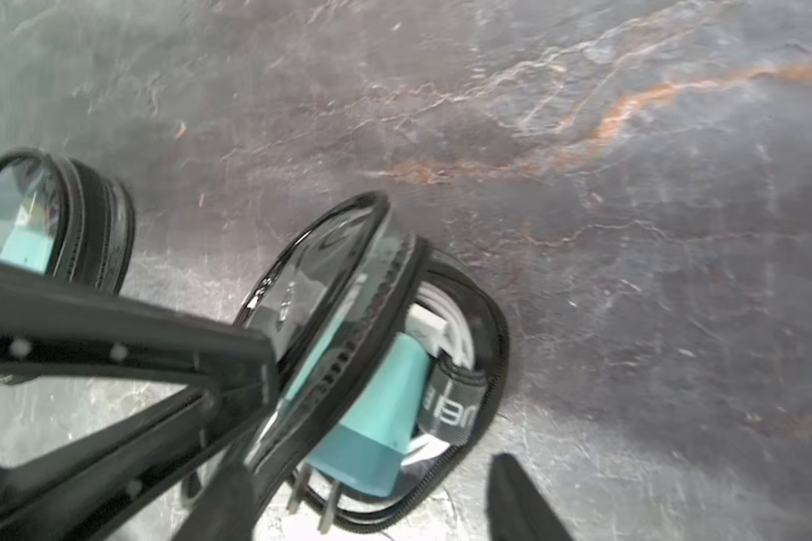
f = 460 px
The distance between the lens and the pouch at pixel [473, 349] is 160 millimetres.
The sideways correction needed to align the end effector with the pouch at pixel [473, 349] is 36 millimetres right.
